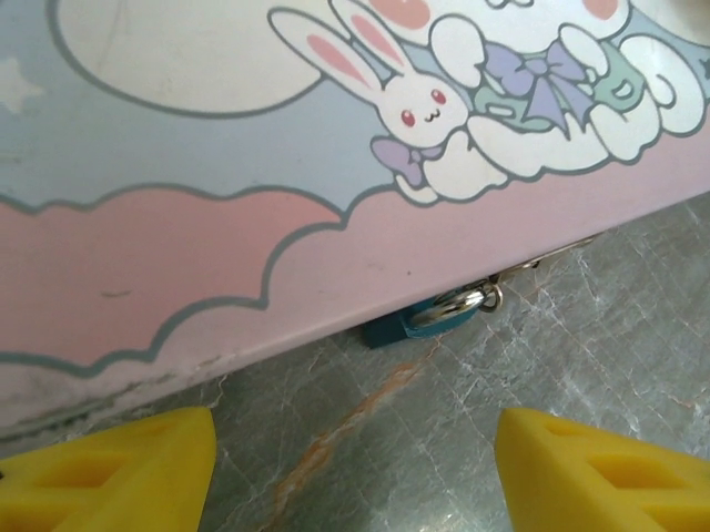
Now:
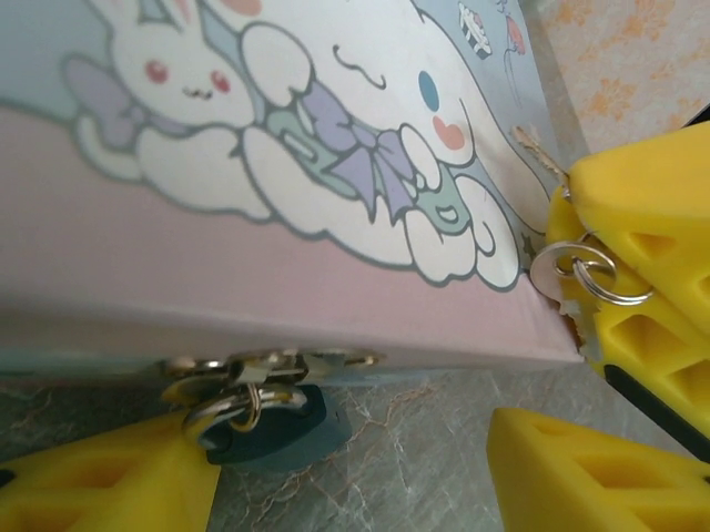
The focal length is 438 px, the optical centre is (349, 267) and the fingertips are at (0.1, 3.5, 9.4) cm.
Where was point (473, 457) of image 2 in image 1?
[667, 278]
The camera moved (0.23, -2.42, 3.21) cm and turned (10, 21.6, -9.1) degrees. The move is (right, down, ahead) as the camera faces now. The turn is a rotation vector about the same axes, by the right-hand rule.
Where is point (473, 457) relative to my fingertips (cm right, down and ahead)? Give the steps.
In image 1: (667, 278)
Lens distortion: small
With the camera's turn undone = (667, 278) rotated by (-10, -21.6, 9.1) degrees = (456, 379)
Disparity in y = 379 - 457 = -78 px
Pixels from centre = 379 - 267 = 112 px
Depth = (focal length * move down - pixels from centre * move ahead) / disparity = (438 * (-2.42) - 112 * 3.21) / (-78) = (-1059.96 - 359.52) / (-78) = -1419.48 / (-78) = 18.2 cm
Right of the camera = (x - centre x) * depth / focal length = (473 - 349) * 18.2 / 438 = 5.2 cm
Down from the camera = (y - centre y) * depth / focal length = (457 - 267) * 18.2 / 438 = 7.9 cm
From the fingertips = (right, down, depth) - fingertips = (5.2, 7.9, 18.2) - (0.1, 3.5, 9.4) = (5.1, 4.4, 8.8) cm
Between the fingers? no
